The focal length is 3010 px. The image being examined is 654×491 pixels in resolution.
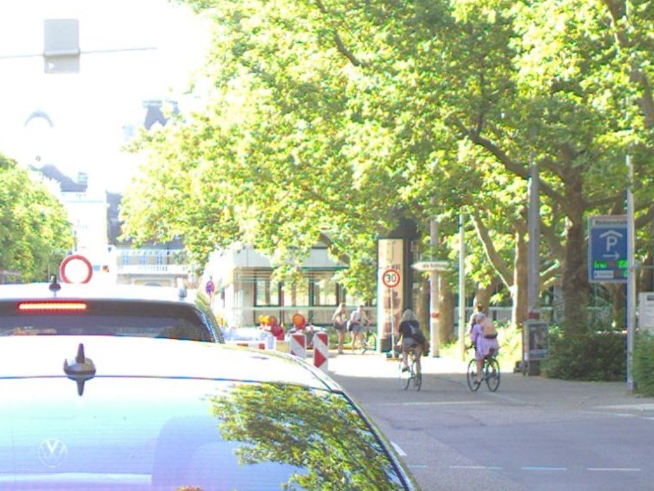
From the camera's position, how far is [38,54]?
4783 centimetres

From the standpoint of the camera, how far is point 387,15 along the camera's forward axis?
240 feet

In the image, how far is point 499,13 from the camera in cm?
5700

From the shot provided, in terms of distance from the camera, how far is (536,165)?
70737 mm

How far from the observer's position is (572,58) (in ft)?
183

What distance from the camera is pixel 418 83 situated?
249ft

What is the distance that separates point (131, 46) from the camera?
47.8 m

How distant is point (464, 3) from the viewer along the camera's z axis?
215ft

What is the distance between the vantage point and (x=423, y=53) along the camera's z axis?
68672 mm
